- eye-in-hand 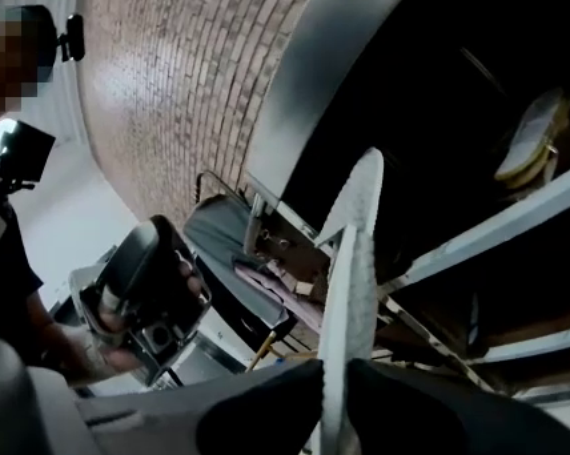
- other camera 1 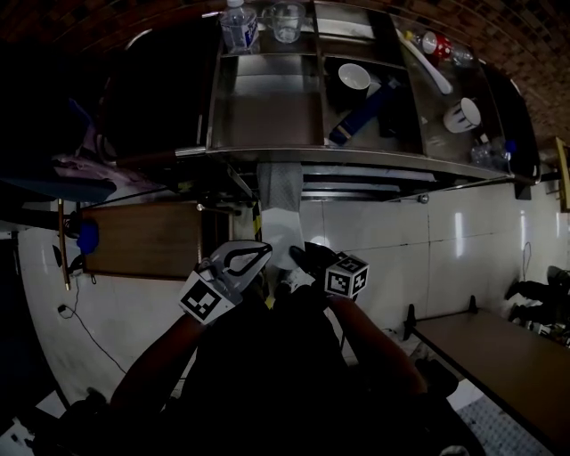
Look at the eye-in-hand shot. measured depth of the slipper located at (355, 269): 10.6 cm
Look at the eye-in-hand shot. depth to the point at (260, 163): 30.6 cm
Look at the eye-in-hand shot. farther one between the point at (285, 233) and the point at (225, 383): the point at (285, 233)
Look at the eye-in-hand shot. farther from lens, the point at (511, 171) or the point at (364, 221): the point at (511, 171)
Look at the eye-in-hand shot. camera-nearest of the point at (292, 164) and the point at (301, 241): the point at (292, 164)
